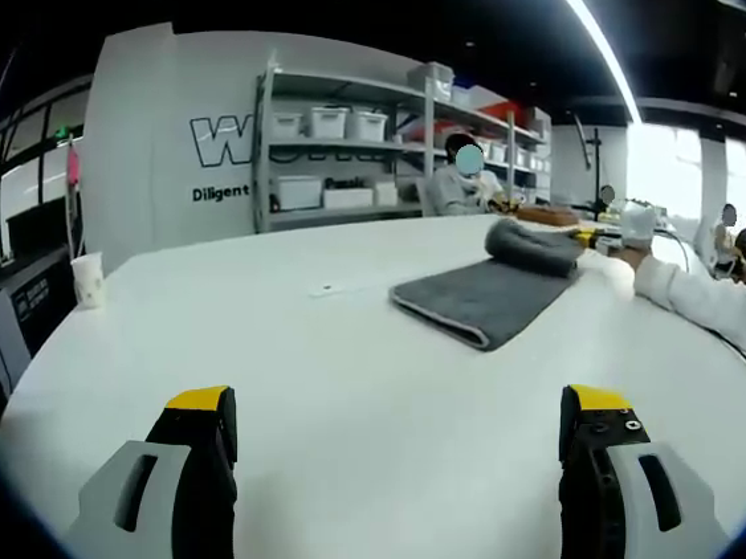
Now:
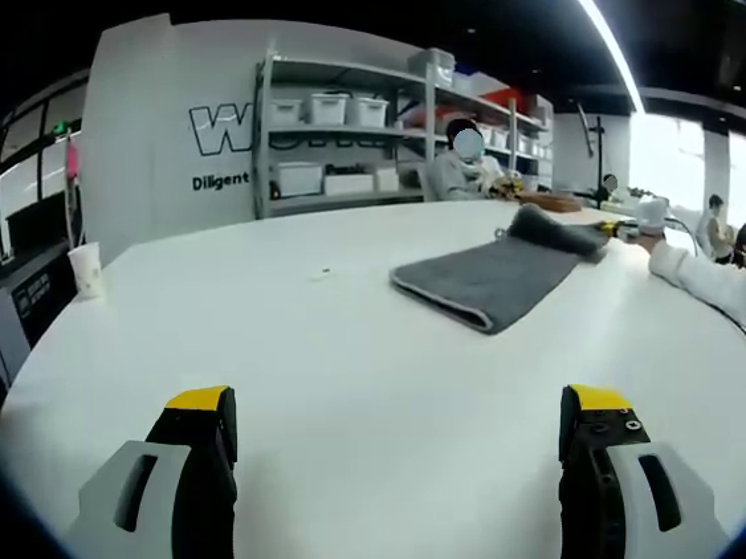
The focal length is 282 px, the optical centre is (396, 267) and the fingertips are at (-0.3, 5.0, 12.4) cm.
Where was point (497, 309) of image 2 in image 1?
[493, 327]
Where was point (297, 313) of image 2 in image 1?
[298, 329]
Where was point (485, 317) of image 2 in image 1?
[482, 334]
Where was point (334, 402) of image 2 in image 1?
[336, 416]
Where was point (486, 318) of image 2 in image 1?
[483, 335]
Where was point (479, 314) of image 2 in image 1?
[476, 332]
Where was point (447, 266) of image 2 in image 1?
[445, 284]
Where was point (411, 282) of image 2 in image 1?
[410, 300]
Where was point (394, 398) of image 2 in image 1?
[393, 412]
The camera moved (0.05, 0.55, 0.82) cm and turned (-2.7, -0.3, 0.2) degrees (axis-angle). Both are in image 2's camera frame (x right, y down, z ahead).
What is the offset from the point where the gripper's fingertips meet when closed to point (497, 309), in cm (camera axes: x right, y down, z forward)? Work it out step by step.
In image 1: (493, 327)
Lens distortion: small
With the camera's turn undone = (493, 327) rotated by (2.7, 0.3, -0.2) degrees = (494, 313)
Disparity in y = 313 - 309 = 4 px, too small to triangulate
Depth ~ 25.9 cm
Right of the camera ~ 9.8 cm
Down from the camera ~ 4.1 cm
From the fingertips = (right, down, depth) - fingertips = (9.8, 4.1, 25.9) - (-0.3, 5.0, 12.4) = (10.1, -0.9, 13.5) cm
Between the fingers? no
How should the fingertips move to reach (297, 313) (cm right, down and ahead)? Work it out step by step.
In image 1: (298, 329)
Lens distortion: small
With the camera's turn undone = (298, 329) rotated by (2.7, 0.3, -0.2) degrees = (301, 315)
Disparity in x = 301 - 297 = 4 px, too small to triangulate
Depth ~ 27.7 cm
Right of the camera ~ -10.3 cm
Down from the camera ~ 4.8 cm
From the fingertips = (right, down, depth) - fingertips = (-10.3, 4.8, 27.7) - (-0.3, 5.0, 12.4) = (-10.0, -0.2, 15.3) cm
Between the fingers? no
